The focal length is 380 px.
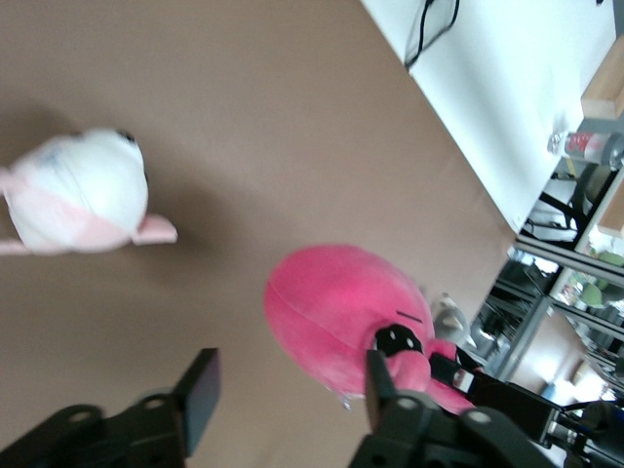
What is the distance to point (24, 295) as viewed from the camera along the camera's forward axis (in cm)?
43.5

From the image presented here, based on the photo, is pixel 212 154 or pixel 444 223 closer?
pixel 212 154

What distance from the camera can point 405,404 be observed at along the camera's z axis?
0.369ft

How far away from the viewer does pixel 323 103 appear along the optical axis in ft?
1.966

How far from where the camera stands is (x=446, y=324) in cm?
82.8

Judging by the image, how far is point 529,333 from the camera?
1.659 metres

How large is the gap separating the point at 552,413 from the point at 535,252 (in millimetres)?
971

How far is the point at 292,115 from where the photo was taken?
573 millimetres

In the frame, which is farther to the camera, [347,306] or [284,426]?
[284,426]

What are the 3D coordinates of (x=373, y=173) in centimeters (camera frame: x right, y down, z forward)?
(11.2, -12.4, 71.8)

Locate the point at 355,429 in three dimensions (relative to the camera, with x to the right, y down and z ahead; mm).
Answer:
(106, 503, 989)

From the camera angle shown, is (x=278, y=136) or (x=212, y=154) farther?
(x=278, y=136)

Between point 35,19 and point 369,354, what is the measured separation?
0.446 meters

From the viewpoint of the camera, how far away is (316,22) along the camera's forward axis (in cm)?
54.5

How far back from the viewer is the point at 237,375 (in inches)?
26.60

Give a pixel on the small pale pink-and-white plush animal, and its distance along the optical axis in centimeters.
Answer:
(84, 190), 30.2 centimeters

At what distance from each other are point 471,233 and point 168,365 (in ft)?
2.670

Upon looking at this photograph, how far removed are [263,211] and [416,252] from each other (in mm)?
442
